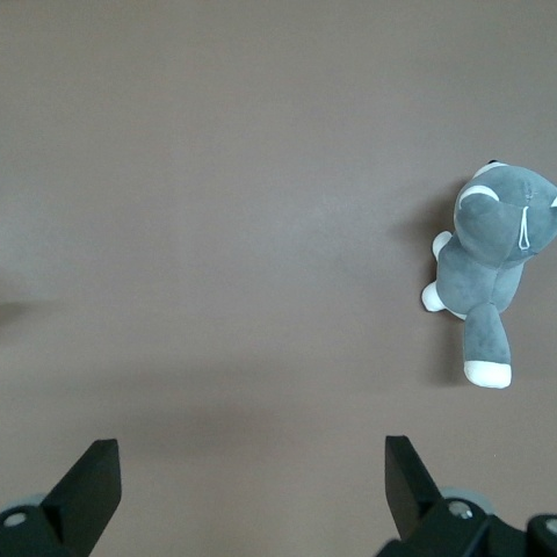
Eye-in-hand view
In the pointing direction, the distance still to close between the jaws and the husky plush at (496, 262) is 0.357 m.
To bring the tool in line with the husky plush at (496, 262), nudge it right.
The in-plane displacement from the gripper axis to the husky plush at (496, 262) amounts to 0.261 m right and 0.039 m up.
